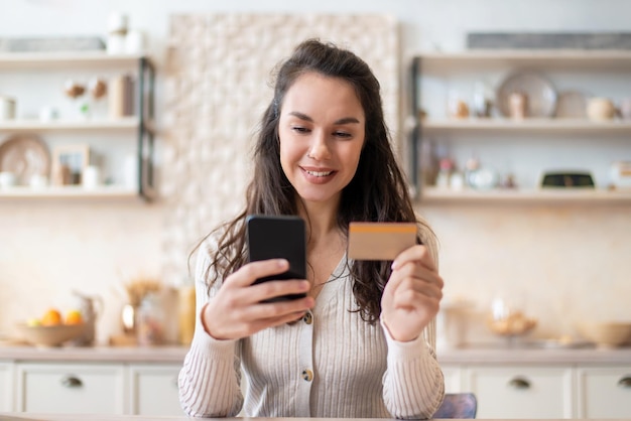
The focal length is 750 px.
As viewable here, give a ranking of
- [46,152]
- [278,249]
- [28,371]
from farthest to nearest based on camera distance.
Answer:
[46,152] > [28,371] > [278,249]

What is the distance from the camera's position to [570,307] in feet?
11.9

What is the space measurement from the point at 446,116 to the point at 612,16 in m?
0.98

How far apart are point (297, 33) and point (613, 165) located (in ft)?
5.38

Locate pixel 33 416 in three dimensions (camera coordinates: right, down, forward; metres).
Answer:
(-0.52, 0.38, 1.38)

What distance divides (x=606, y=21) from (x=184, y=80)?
2117 millimetres

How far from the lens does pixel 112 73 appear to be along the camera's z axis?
3770 millimetres

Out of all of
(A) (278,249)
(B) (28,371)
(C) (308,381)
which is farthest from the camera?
(B) (28,371)

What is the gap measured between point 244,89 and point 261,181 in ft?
6.61

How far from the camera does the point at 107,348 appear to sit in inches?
126

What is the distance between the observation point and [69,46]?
11.9 feet

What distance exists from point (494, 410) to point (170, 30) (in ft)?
7.66

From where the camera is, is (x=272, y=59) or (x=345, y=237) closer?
(x=345, y=237)

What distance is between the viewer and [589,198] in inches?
136

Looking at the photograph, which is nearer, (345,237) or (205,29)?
(345,237)

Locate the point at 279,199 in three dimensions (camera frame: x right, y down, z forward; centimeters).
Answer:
(-8, -2, 173)

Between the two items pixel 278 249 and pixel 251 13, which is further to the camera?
pixel 251 13

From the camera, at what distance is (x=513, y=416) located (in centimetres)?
309

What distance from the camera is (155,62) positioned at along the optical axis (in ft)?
12.3

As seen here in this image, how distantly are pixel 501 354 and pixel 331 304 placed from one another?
165cm

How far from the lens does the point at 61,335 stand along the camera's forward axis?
3180 mm

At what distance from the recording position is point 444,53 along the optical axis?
351 cm

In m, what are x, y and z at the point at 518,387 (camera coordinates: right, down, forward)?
(0.83, 0.73, 3.08)
